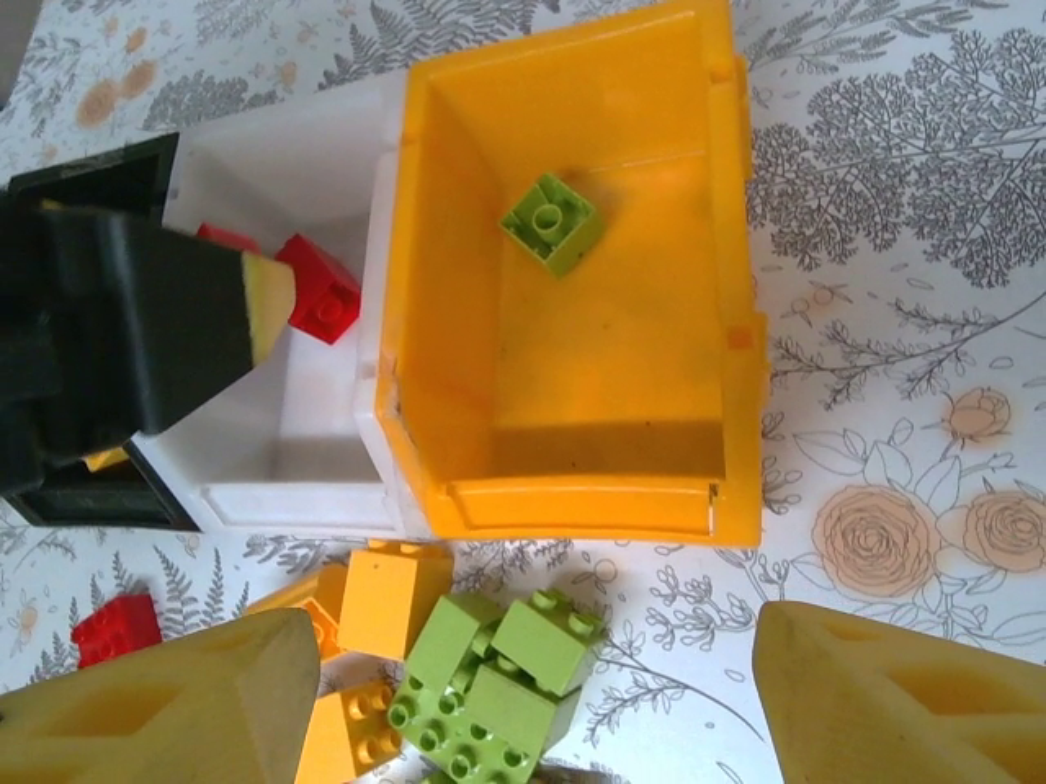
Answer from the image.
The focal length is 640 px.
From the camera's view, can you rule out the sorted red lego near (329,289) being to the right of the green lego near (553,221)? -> yes
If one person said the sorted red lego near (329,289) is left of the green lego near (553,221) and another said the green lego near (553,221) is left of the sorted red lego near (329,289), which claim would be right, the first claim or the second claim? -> the first claim
